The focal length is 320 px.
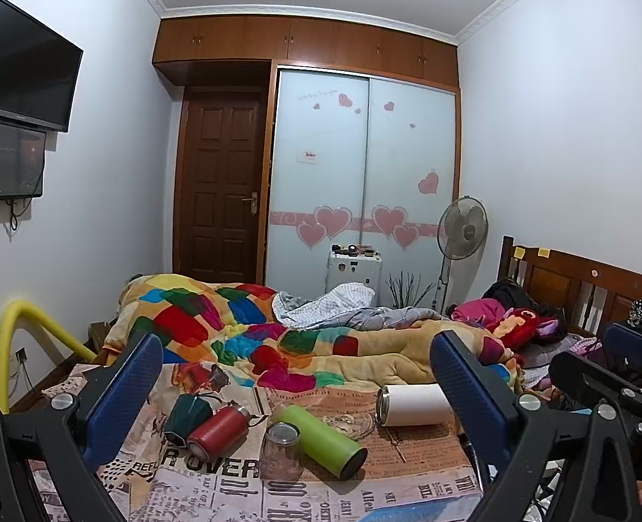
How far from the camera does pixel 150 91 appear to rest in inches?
81.55

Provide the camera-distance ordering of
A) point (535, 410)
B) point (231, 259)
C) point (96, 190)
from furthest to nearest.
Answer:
point (231, 259) > point (96, 190) > point (535, 410)

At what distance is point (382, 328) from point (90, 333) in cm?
169.0

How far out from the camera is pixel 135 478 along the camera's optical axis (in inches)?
14.01

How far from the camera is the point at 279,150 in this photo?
2276 mm

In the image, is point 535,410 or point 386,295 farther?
point 386,295

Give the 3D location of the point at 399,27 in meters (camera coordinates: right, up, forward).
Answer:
(0.694, 1.909, 2.087)

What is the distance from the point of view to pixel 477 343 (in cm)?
92.0

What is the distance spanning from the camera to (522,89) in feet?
4.852

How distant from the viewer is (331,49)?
2.106m

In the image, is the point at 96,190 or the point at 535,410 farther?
the point at 96,190

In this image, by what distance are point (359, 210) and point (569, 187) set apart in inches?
60.24

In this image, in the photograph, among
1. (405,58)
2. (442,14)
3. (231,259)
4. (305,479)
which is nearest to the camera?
(305,479)

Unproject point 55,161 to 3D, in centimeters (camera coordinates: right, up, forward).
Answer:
(-128.2, 46.8, 110.1)

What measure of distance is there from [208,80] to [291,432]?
296.8cm

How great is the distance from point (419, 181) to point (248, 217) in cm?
156.4

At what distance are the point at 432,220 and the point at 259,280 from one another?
1.440 meters

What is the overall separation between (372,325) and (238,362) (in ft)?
1.517

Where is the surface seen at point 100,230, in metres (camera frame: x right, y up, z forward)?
(-1.374, 0.173, 1.655)

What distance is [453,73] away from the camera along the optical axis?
2.246 metres

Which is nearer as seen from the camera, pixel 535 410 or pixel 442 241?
pixel 535 410

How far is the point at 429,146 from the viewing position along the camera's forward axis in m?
2.360

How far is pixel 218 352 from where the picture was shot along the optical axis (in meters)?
0.936
